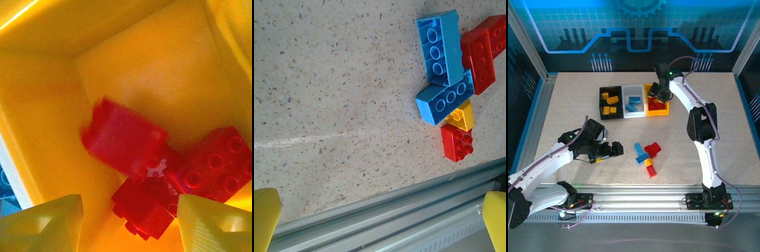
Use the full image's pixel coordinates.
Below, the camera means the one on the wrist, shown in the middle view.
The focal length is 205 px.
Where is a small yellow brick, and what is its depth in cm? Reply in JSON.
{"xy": [461, 116], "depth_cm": 23.0}
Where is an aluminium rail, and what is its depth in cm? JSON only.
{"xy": [419, 199], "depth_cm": 28.8}
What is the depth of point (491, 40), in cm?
21.8
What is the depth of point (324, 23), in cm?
15.4
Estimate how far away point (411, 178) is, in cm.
25.9
